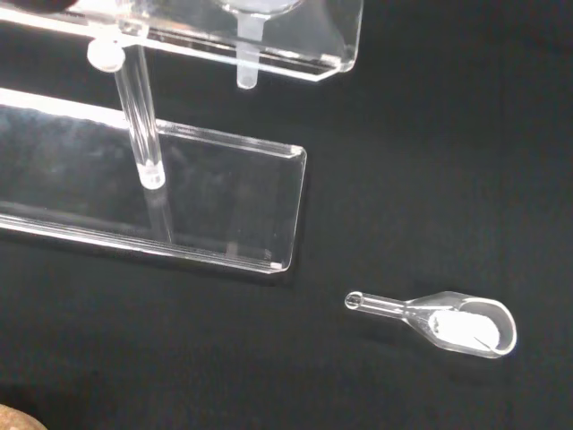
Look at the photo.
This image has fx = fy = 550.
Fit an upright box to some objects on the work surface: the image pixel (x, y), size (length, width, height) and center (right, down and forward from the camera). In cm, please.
glass scoop: [456, 322], [10.4, 3.2, 1.9], [9.0, 6.3, 34.1] cm

